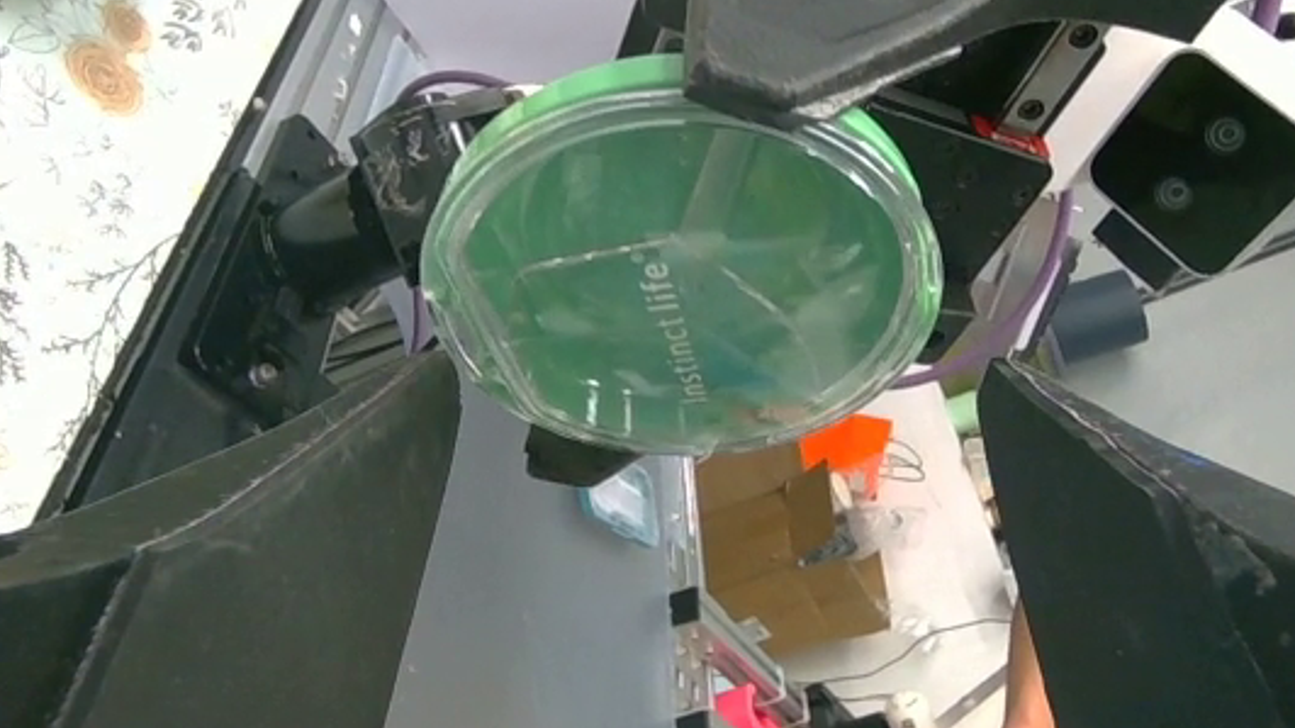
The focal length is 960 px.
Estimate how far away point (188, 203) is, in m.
0.455
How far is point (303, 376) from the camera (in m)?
0.479
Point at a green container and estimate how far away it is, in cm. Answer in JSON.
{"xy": [663, 276], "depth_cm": 13.2}
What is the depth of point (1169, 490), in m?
0.091
